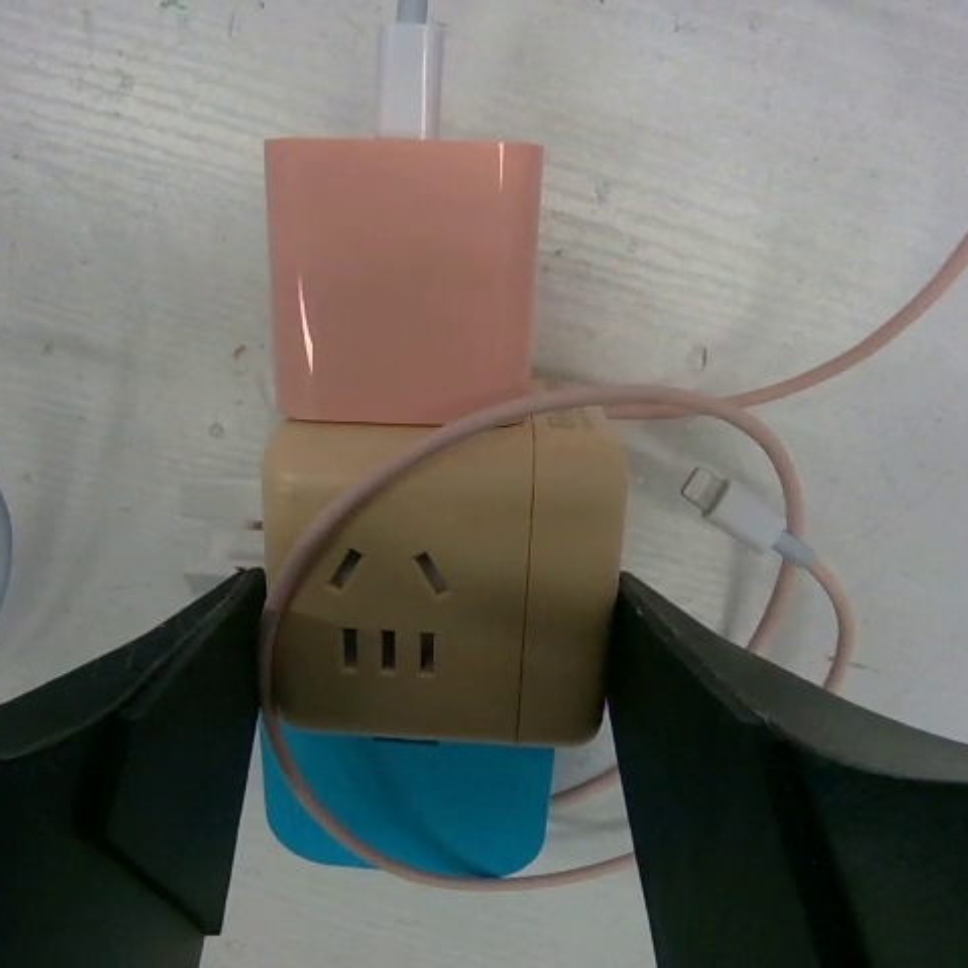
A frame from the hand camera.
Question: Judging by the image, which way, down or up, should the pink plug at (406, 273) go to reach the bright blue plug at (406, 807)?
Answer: down

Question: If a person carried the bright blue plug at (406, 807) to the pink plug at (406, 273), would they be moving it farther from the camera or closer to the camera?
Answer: closer

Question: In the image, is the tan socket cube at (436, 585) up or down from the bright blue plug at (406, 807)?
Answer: up

